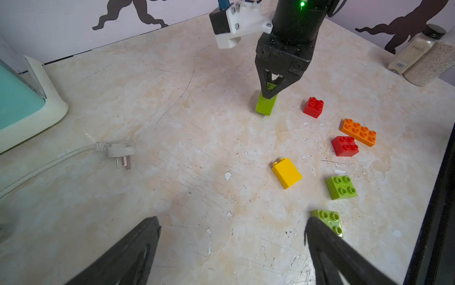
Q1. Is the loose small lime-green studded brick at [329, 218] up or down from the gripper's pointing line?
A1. down

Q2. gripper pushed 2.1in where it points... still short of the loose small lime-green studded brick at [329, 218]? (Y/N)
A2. Y

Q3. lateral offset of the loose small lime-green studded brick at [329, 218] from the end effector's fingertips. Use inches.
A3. 5.7in to the right

